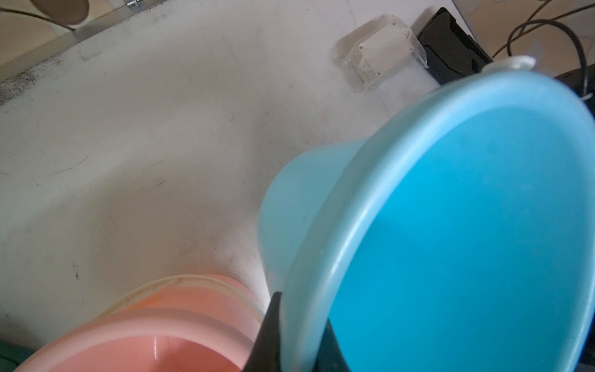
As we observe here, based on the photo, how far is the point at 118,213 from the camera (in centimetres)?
30.5

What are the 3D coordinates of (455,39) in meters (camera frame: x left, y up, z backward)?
(-0.286, 0.245, -0.372)

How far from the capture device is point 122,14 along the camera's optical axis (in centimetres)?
32.4

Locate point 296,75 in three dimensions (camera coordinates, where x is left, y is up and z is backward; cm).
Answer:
(0.1, 17.6, -35.7)

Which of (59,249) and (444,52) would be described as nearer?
(59,249)

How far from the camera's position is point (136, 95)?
1.046ft

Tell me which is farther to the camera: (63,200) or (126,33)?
(126,33)

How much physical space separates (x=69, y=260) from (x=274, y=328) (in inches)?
15.24

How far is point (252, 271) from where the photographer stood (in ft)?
1.07

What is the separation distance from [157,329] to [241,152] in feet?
0.79

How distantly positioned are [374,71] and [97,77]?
1.407 ft

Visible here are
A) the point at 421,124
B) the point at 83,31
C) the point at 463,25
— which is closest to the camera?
the point at 421,124

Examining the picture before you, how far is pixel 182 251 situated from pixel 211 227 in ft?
0.17

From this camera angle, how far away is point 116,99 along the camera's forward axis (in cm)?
31.5

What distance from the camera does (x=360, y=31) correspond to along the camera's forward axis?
37.8cm

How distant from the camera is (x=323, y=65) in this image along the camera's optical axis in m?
0.36

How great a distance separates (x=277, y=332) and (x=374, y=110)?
377mm

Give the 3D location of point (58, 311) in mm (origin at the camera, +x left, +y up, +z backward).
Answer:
(329, -163, -286)

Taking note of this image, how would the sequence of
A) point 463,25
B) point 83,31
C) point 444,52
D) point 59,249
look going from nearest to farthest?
point 59,249 → point 83,31 → point 444,52 → point 463,25

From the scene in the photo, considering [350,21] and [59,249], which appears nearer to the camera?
[59,249]

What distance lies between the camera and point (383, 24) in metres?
0.39

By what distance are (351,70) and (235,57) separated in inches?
7.92

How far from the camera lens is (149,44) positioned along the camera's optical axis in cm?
32.6
